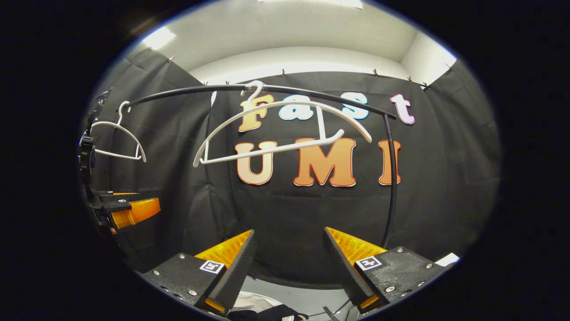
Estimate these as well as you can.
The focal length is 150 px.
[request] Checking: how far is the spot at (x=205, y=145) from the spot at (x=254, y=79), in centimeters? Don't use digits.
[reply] One hundred twelve centimetres.
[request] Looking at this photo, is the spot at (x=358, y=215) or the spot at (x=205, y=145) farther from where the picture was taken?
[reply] The spot at (x=358, y=215).
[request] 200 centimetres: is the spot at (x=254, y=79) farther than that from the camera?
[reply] Nope.
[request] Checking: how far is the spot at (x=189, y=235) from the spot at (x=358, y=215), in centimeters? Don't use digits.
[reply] One hundred nineteen centimetres.
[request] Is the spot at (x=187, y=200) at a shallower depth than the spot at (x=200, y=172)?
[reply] Yep.
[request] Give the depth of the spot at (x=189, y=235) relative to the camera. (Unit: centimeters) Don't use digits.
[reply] Seventy-five centimetres.
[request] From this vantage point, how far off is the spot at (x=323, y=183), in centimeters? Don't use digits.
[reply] Eighty-one centimetres.
